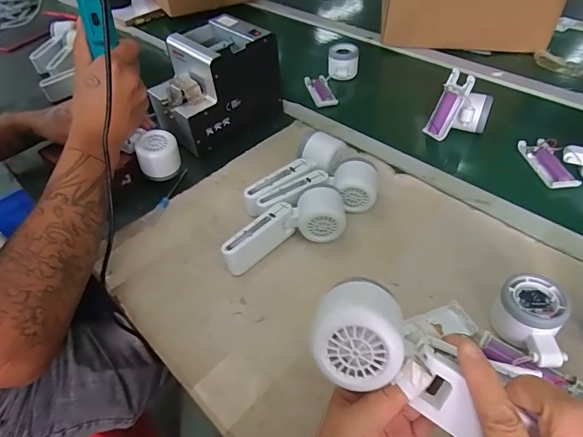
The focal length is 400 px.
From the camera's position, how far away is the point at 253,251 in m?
0.476

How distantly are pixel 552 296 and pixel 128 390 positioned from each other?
54.6cm

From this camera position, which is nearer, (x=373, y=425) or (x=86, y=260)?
(x=373, y=425)

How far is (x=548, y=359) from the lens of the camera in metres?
0.360

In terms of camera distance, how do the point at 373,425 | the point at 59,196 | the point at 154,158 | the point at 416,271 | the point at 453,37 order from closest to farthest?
the point at 373,425 → the point at 59,196 → the point at 416,271 → the point at 154,158 → the point at 453,37

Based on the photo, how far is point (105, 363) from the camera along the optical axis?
0.568 m

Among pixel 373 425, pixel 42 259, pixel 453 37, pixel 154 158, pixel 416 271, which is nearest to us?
pixel 373 425

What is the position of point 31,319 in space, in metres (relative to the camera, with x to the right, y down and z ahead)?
(-0.229, 0.089, 0.351)

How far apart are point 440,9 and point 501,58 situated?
0.166 metres

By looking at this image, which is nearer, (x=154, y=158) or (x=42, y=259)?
(x=42, y=259)

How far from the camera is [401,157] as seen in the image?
0.612m

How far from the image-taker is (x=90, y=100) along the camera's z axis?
18.14 inches

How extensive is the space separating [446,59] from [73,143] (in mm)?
734

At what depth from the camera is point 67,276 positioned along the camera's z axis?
38.8cm

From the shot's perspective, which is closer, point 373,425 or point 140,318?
point 373,425

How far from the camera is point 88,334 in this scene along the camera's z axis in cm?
60.3

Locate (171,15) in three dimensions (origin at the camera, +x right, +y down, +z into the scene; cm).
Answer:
(-30.2, -51.2, 100.9)

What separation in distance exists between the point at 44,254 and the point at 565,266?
21.55 inches

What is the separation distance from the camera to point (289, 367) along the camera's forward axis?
15.46 inches

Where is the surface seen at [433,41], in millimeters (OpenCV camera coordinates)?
(295, -368, 829)

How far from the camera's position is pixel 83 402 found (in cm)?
54.4

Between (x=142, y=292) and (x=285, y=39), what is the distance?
0.975m

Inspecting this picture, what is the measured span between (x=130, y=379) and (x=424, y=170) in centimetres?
52.3
